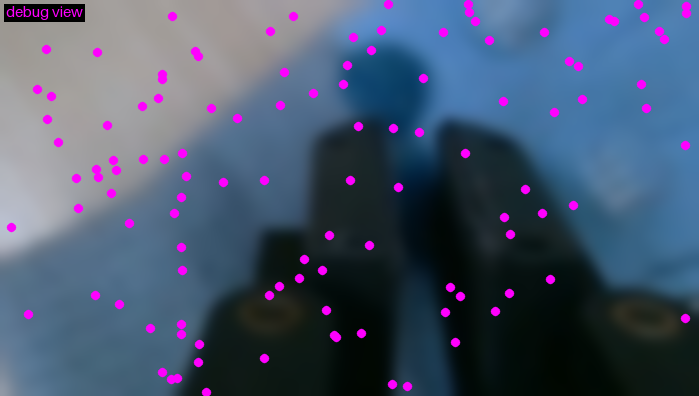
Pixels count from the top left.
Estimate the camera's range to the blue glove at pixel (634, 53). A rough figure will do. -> 128 millimeters.
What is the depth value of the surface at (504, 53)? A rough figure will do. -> 129 millimeters.
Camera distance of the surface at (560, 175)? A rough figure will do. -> 113 millimeters.
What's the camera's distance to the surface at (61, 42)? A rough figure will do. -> 139 millimeters.
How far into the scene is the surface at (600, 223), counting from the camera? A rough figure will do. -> 117 millimeters.
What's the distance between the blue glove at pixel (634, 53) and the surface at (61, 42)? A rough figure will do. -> 97 millimeters.
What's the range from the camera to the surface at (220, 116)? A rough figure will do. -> 136 millimeters.
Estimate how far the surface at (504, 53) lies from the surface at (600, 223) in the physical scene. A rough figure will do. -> 31 millimeters.
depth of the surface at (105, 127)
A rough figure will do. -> 137 millimeters.
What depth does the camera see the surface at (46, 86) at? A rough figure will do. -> 138 millimeters.
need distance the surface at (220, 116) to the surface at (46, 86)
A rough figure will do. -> 31 millimeters.
